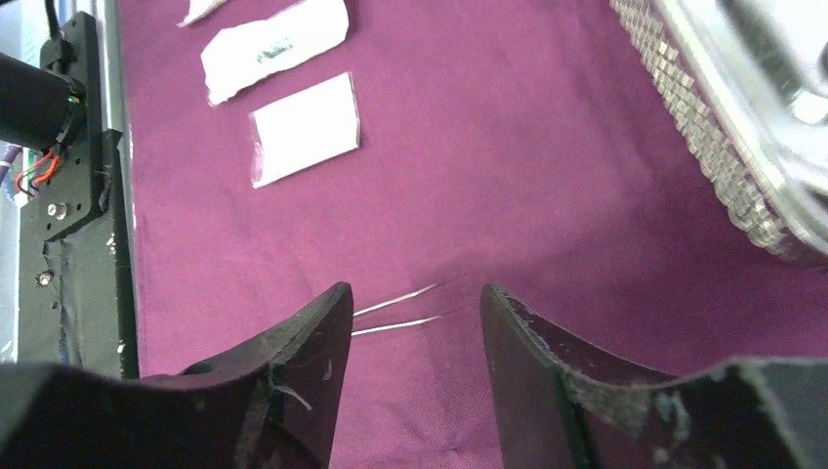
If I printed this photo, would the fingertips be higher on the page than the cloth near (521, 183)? No.
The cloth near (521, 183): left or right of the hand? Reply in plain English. The lateral correction needed for the cloth is to the right.
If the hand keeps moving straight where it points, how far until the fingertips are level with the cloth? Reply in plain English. Counting only the direction the gripper points, the cloth is ahead of the jaw tips by 55mm.
